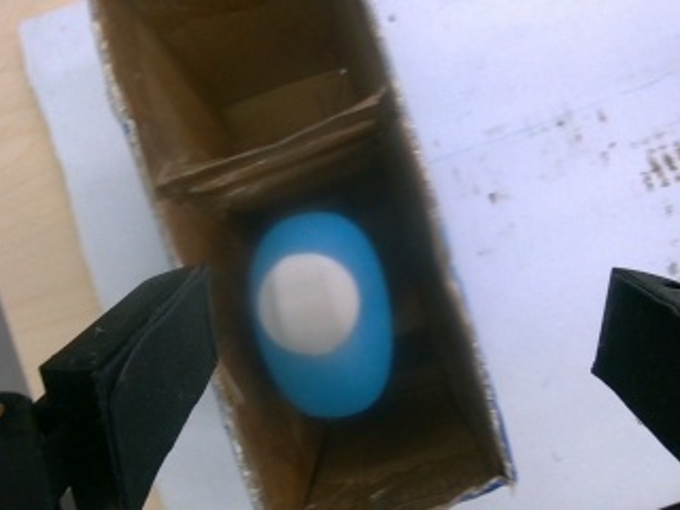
Q: If you measured from the camera, how much farther would the spot at (126,62) be than the white cap near (321,309) (centimetres)? Digits only.
A: 5.1
Q: What's the camera-distance offset of the spot at (120,239) beyond the spot at (228,387) (centimetres)? Digits only.
A: 17.9
Q: Let me know the depth of the spot at (279,453). Report lengths in centimetres. Digits only.
A: 21.3
Q: What distance is the spot at (277,336) from the camera at (centimetres)? Digits only.
A: 15.1
Q: Find the real distance, not the image one, between the white cap near (321,309) and the spot at (634,45). Report lengths in centimetres. Digits only.
A: 34.6
Q: how far away is the spot at (502,258) from the camera in this shot
Report lengths in centimetres. Digits only.
A: 33.7
Q: What depth would a depth sensor at the camera report for the spot at (634,45) (centimetres)? Digits only.
A: 33.8
